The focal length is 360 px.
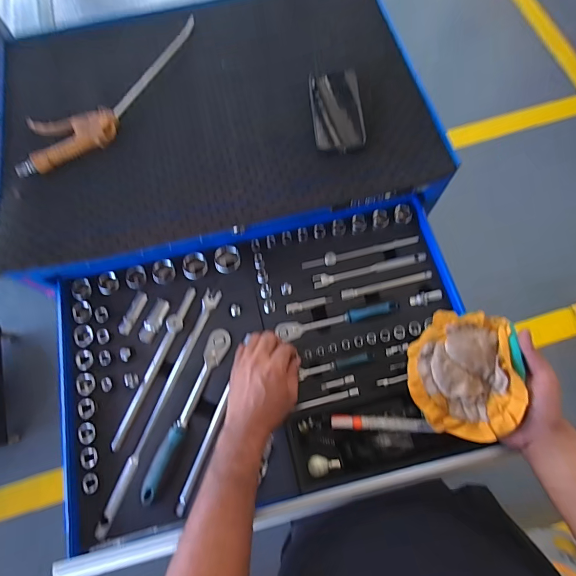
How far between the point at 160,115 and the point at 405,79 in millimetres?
403

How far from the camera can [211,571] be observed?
346 millimetres

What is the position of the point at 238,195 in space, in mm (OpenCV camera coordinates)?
(-73, -136, 536)

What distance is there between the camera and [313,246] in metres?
0.59

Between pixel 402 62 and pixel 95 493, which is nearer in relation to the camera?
pixel 95 493

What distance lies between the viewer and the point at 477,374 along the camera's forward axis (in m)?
0.45

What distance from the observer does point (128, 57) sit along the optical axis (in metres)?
0.65

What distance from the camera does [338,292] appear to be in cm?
56.1

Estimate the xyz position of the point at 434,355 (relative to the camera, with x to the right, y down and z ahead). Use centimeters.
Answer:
(18.7, 8.6, 45.8)

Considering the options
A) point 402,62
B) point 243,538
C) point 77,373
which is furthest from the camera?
point 402,62

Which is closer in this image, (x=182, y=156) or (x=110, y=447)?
(x=110, y=447)

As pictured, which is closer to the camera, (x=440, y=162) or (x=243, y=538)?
(x=243, y=538)

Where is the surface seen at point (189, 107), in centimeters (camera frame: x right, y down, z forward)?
(-16.1, -29.6, 59.7)

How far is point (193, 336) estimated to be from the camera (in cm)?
55.0

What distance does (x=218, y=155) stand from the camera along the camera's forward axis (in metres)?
0.56

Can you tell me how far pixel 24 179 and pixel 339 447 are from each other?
61.6 cm

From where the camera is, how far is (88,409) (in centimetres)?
50.5

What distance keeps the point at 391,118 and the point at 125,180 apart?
42.0cm

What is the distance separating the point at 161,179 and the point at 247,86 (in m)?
0.21

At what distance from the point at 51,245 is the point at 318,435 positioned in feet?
1.52

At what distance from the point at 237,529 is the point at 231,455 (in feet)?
0.24

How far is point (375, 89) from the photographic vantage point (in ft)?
1.89

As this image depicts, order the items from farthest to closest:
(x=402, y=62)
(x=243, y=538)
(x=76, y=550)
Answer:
(x=402, y=62) → (x=76, y=550) → (x=243, y=538)
